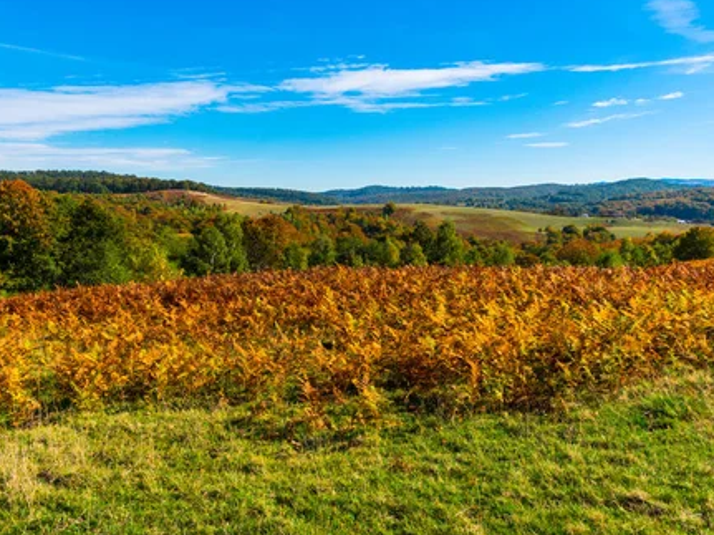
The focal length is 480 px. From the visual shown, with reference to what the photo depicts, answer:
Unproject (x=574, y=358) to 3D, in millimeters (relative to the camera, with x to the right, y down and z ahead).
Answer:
(2899, 1228, 6779)

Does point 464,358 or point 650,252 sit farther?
point 650,252

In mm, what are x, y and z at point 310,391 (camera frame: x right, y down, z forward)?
(-642, 1672, 6454)

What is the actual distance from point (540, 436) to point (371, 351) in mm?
2602

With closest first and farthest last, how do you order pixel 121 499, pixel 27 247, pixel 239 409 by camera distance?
pixel 121 499 → pixel 239 409 → pixel 27 247

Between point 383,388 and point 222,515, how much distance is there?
3394 millimetres

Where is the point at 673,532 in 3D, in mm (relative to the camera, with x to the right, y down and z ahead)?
(2434, 2055, 4004)

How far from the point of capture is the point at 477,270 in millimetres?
13558

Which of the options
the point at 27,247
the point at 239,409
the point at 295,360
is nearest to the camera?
the point at 239,409

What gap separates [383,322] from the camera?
9.73 meters

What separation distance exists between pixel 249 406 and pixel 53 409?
114 inches

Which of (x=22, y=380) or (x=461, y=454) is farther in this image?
(x=22, y=380)

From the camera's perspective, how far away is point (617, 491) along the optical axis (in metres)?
4.53

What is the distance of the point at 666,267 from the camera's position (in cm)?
1454

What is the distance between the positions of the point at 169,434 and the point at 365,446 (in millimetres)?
2407

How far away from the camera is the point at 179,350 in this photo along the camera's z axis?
7.74m

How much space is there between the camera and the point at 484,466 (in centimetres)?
505

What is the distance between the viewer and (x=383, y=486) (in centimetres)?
469

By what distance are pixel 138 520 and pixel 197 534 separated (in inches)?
24.0

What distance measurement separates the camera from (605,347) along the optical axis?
7.08m

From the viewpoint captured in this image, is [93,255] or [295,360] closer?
[295,360]

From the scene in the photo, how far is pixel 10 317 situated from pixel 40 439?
279 inches

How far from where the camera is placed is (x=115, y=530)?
157 inches
